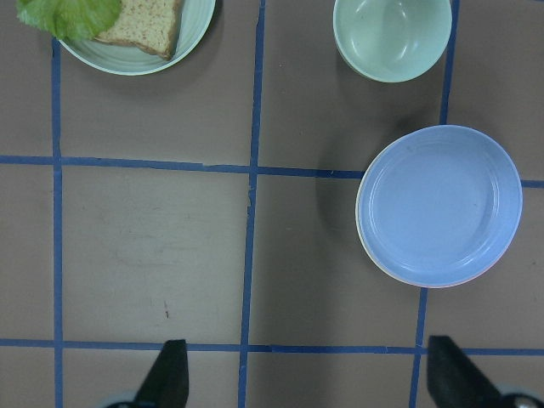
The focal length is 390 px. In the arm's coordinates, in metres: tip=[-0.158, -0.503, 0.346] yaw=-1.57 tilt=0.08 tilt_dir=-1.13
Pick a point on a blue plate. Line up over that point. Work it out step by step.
Blue plate: pixel (439, 206)
Spot straight below the gripper: (265, 228)
Gap right in the picture ~ 0.228 m
Gap up in the picture ~ 0.025 m
Picture right, in the arm's axes = (cos(yaw), sin(yaw)) = (cos(-1.57), sin(-1.57)) = (0.001, -1.000)
Picture up, in the arm's axes = (-sin(yaw), cos(yaw)) = (1.000, 0.001)
Move = gap right * picture right + gap up * picture up = 0.228 * (0.001, -1.000) + 0.025 * (1.000, 0.001) = (0.025, -0.228) m
Goal = tip + move = (-0.158, -0.503) + (0.025, -0.228) = (-0.133, -0.731) m
Length of the move = sqrt(0.025**2 + (-0.228)**2) = 0.229 m
Lined up already (within 0.02 m)? 0.229 >= 0.02, so no
